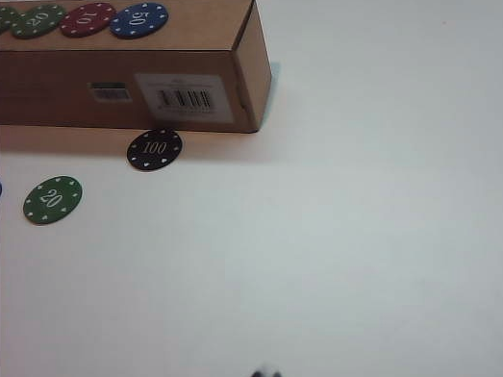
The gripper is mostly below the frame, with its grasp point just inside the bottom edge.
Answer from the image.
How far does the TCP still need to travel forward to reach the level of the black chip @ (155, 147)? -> About 22.5 cm, forward only.
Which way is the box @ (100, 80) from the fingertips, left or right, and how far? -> Just about 13.6 cm to the left.
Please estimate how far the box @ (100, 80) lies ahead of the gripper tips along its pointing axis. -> 23.2 cm ahead.
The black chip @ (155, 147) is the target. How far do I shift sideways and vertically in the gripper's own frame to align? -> Shift 10.5 cm to the left and 4.9 cm down.
